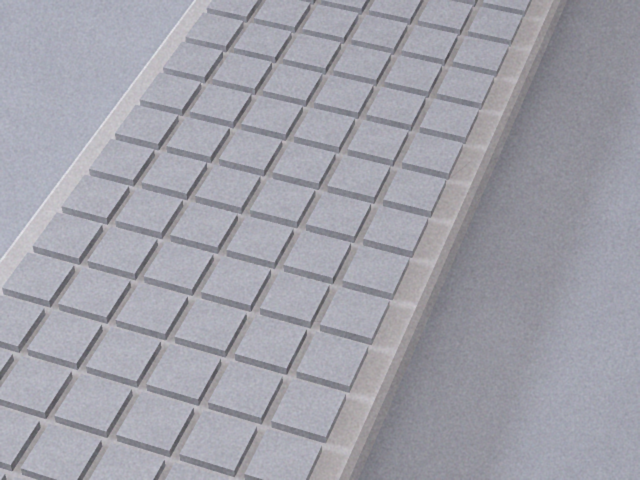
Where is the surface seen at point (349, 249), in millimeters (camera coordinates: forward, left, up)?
(449, -9, -3)

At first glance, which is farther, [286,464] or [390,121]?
[390,121]

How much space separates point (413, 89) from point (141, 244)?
11.6 centimetres

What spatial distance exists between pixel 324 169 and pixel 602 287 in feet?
0.317

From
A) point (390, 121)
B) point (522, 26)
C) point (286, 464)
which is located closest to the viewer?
point (286, 464)

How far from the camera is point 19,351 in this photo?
0.421 m

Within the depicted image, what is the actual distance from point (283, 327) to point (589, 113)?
6.38 inches

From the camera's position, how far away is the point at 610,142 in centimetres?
51.0

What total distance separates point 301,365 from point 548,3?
200 mm

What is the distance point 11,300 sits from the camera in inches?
17.02

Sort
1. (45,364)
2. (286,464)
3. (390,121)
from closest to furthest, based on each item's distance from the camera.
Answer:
(286,464) → (45,364) → (390,121)

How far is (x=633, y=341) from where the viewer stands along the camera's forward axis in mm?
444

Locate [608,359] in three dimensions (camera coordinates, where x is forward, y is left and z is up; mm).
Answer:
(439, -87, -36)

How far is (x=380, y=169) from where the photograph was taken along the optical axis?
1.549ft

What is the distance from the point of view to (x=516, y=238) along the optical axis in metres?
0.477

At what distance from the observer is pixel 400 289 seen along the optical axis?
438mm

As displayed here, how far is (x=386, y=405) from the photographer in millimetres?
416

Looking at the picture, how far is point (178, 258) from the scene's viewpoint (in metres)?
0.444

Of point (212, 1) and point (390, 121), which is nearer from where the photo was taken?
point (390, 121)

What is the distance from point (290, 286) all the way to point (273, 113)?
0.081 metres

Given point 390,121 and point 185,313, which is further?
point 390,121

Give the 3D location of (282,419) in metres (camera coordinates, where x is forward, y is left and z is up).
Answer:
(0.399, 0.010, -0.049)
